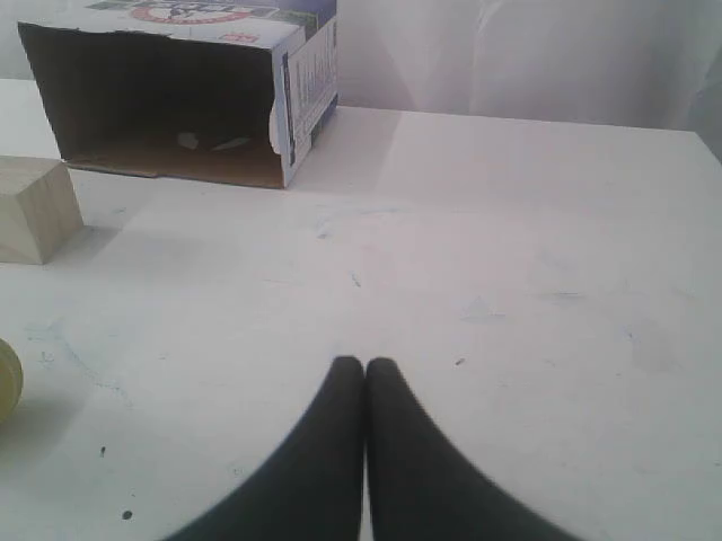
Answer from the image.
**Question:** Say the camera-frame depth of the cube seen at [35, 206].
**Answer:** 43.5 centimetres

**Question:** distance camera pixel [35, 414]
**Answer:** 32.5 centimetres

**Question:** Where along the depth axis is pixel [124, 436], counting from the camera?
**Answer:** 31.3 centimetres

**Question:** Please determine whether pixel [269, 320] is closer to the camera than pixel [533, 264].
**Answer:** Yes

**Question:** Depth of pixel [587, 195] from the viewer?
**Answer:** 55.2 centimetres

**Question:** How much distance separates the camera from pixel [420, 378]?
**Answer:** 35.0 centimetres

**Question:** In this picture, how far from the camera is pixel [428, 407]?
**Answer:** 33.0 centimetres

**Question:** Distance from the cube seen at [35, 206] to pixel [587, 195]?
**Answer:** 49.0 centimetres

